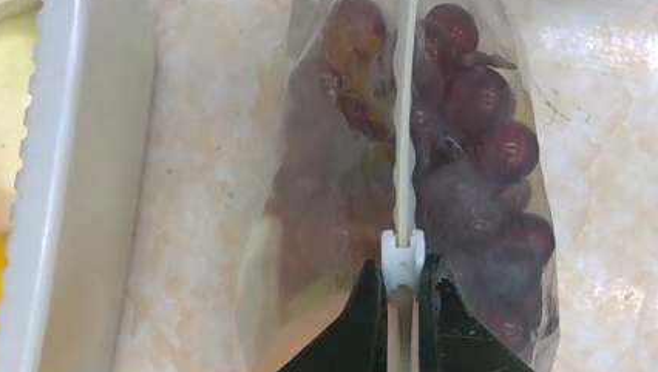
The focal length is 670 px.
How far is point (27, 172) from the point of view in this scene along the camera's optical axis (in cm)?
25.1

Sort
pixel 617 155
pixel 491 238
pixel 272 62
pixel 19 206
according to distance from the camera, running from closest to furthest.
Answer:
pixel 491 238
pixel 19 206
pixel 617 155
pixel 272 62

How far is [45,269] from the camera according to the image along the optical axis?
0.818 feet

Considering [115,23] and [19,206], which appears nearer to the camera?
[19,206]

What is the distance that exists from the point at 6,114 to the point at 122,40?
6.7cm

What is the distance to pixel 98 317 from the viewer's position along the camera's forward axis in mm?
354

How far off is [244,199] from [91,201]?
0.320ft

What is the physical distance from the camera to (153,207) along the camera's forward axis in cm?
40.1

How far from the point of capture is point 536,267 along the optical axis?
205mm

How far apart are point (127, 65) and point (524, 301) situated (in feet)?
0.781

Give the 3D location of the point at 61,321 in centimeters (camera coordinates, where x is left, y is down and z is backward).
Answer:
(11.1, 5.7, -29.5)

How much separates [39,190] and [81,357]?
11.7 centimetres

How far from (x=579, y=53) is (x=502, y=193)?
0.202 m

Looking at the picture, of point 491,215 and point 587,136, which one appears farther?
point 587,136

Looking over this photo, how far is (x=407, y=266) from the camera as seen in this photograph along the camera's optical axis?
13.6cm

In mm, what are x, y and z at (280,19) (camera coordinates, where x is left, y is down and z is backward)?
(27, -97, -394)

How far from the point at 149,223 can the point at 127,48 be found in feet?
0.344

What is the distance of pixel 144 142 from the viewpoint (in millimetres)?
390

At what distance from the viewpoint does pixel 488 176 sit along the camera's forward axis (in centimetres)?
20.1

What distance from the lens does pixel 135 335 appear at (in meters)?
0.399

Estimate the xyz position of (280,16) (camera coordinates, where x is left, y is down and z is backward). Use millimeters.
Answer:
(27, -99, -394)

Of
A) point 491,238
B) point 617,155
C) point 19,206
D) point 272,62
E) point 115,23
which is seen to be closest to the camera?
point 491,238
